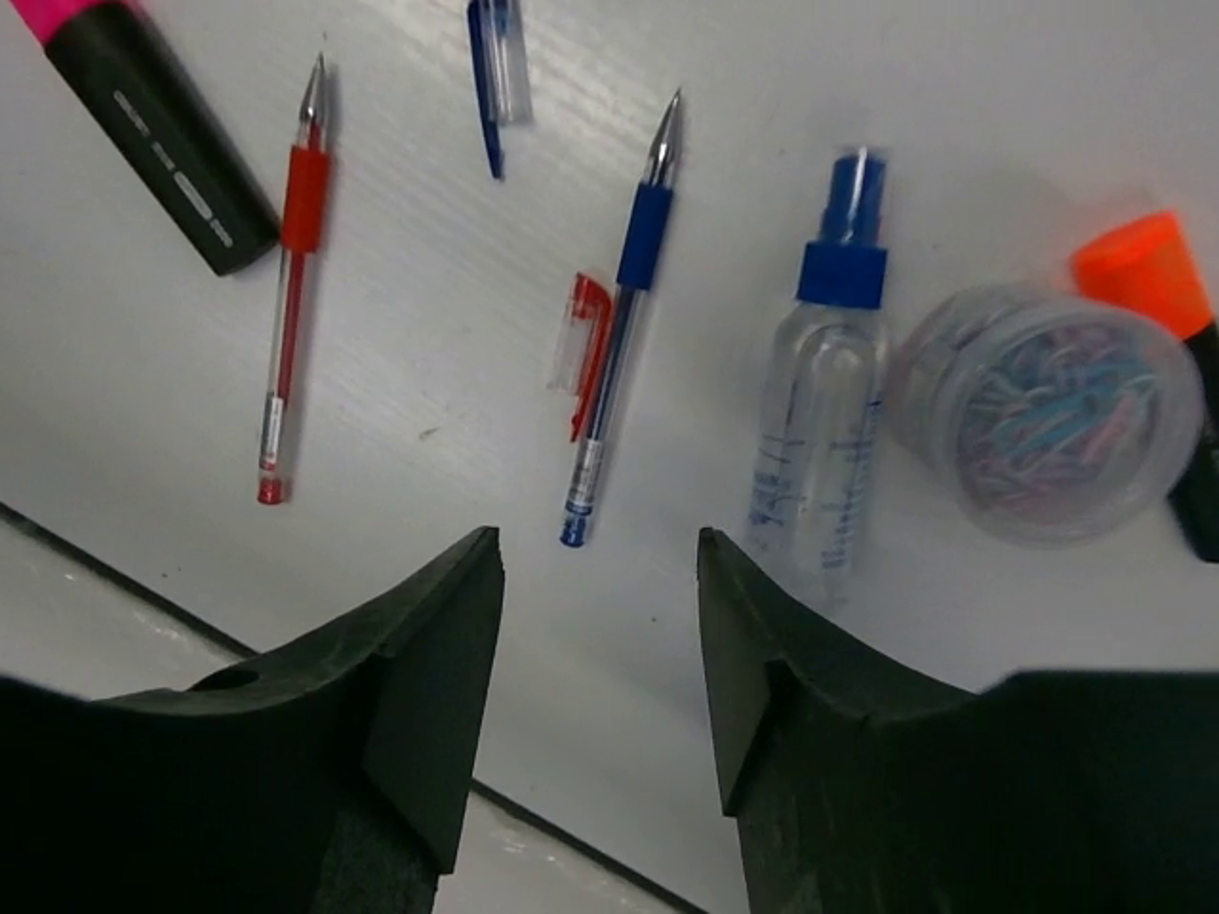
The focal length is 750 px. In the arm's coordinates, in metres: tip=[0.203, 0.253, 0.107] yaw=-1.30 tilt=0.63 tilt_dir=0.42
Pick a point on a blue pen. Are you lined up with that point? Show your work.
Blue pen: at (654, 198)
Going straight down, the gripper lands at: (639, 443)
Error right in the picture ~ 0.005 m
Error up in the picture ~ 0.072 m
Picture right, in the arm's axes = (cos(yaw), sin(yaw)) = (cos(-1.30), sin(-1.30)) = (0.267, -0.964)
Picture up, in the arm's axes = (-sin(yaw), cos(yaw)) = (0.964, 0.267)
Move = error right * picture right + error up * picture up = 0.005 * (0.267, -0.964) + 0.072 * (0.964, 0.267) = (0.071, 0.014) m
Goal = tip + move = (0.203, 0.253) + (0.071, 0.014) = (0.274, 0.267) m
Length of the move = sqrt(0.071**2 + 0.014**2) = 0.072 m
Lined up (within 0.02 m)? 0.072 >= 0.02, so no
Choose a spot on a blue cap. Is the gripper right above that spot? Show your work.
Blue cap: at (844, 261)
Going straight down, the gripper lands at: (639, 443)
Error right in the picture ~ 0.055 m
Error up in the picture ~ 0.055 m
Picture right, in the arm's axes = (cos(yaw), sin(yaw)) = (cos(-1.30), sin(-1.30)) = (0.267, -0.964)
Picture up, in the arm's axes = (-sin(yaw), cos(yaw)) = (0.964, 0.267)
Move = error right * picture right + error up * picture up = 0.055 * (0.267, -0.964) + 0.055 * (0.964, 0.267) = (0.068, -0.038) m
Goal = tip + move = (0.203, 0.253) + (0.068, -0.038) = (0.271, 0.215) m
Length of the move = sqrt(0.068**2 + (-0.038)**2) = 0.078 m
Lined up (within 0.02 m)? 0.078 >= 0.02, so no
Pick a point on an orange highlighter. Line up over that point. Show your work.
Orange highlighter: at (1136, 267)
Going straight down, the gripper lands at: (639, 443)
Error right in the picture ~ 0.134 m
Error up in the picture ~ 0.055 m
Picture right, in the arm's axes = (cos(yaw), sin(yaw)) = (cos(-1.30), sin(-1.30)) = (0.267, -0.964)
Picture up, in the arm's axes = (-sin(yaw), cos(yaw)) = (0.964, 0.267)
Move = error right * picture right + error up * picture up = 0.134 * (0.267, -0.964) + 0.055 * (0.964, 0.267) = (0.089, -0.114) m
Goal = tip + move = (0.203, 0.253) + (0.089, -0.114) = (0.292, 0.139) m
Length of the move = sqrt(0.089**2 + (-0.114)**2) = 0.145 m
Lined up before moving (within 0.02 m)? 0.145 >= 0.02, so no
